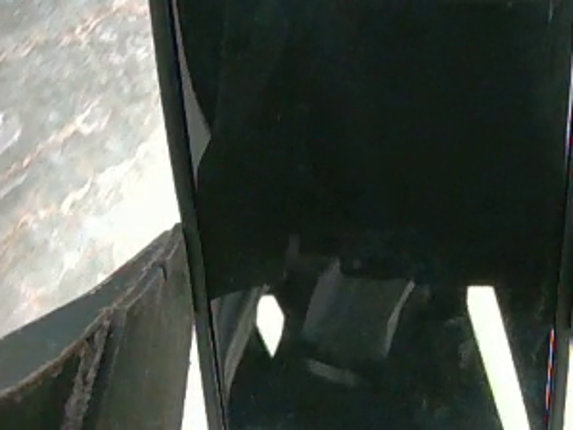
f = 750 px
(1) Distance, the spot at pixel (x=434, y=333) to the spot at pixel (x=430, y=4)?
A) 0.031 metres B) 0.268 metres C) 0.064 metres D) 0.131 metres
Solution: C
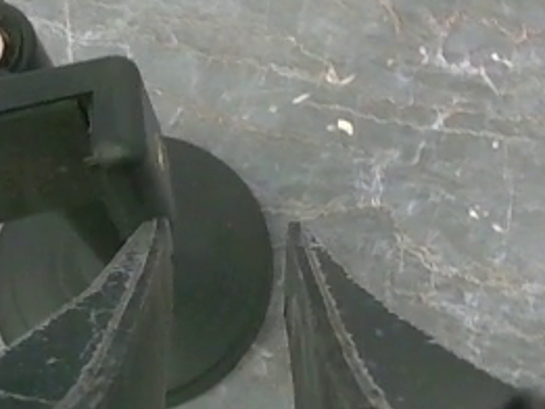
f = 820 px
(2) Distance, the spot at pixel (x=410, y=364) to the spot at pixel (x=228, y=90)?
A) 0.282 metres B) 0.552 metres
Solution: A
